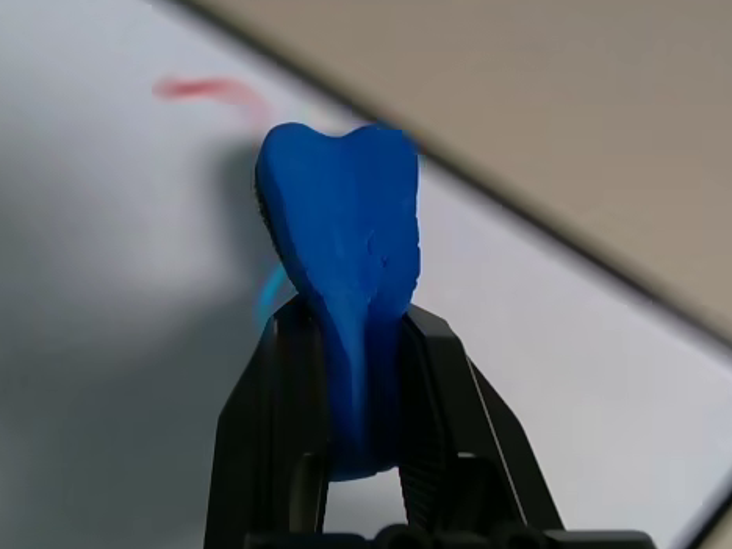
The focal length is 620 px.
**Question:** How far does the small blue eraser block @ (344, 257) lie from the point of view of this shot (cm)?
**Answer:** Approximately 12 centimeters

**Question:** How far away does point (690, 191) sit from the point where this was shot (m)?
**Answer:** Approximately 0.20 meters

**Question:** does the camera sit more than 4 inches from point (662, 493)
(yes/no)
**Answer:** Yes

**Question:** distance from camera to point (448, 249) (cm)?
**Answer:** Approximately 18 centimeters

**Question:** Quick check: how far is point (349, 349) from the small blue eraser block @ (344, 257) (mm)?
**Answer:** Approximately 18 millimeters

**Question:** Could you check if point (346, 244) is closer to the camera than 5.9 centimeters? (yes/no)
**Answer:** No

